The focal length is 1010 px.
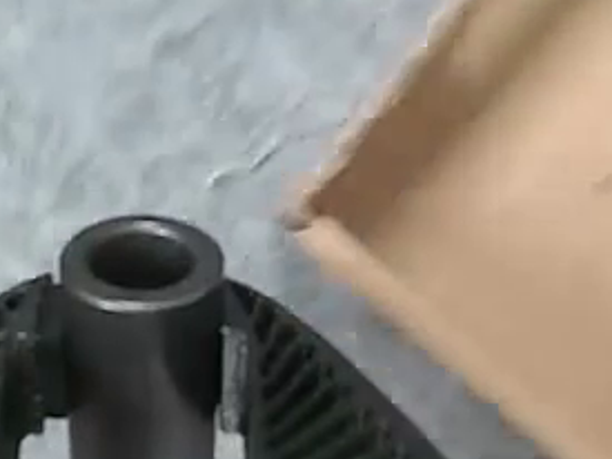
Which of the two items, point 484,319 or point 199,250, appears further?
point 484,319

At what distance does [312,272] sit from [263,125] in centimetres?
3.7

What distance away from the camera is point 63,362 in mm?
124

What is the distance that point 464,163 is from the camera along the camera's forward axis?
24.5 cm

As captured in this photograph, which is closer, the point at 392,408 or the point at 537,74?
the point at 392,408

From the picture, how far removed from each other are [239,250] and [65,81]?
0.058m

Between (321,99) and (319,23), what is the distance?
0.059 feet

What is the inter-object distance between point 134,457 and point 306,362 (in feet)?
0.087

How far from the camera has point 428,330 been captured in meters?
0.181

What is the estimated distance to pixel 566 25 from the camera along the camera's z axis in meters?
0.244

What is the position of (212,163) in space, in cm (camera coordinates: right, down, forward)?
(-2.2, -1.6, 23.9)

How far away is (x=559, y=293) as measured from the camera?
9.78 inches

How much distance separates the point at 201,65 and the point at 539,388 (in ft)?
0.364

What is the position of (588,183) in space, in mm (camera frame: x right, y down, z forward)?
(66, -11, 247)

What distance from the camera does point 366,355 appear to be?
0.245 metres

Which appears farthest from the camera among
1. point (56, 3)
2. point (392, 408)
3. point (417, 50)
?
point (56, 3)

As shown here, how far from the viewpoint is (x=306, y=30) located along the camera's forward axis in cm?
23.9

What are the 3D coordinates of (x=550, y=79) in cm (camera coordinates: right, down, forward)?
(5.7, -3.6, 24.5)

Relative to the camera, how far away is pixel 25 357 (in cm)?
11.7

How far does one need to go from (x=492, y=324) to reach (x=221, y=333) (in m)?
0.131

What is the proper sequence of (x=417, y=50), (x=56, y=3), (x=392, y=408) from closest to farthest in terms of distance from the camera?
(x=392, y=408), (x=417, y=50), (x=56, y=3)

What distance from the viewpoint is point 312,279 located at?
0.243 meters

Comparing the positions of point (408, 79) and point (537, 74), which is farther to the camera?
point (537, 74)
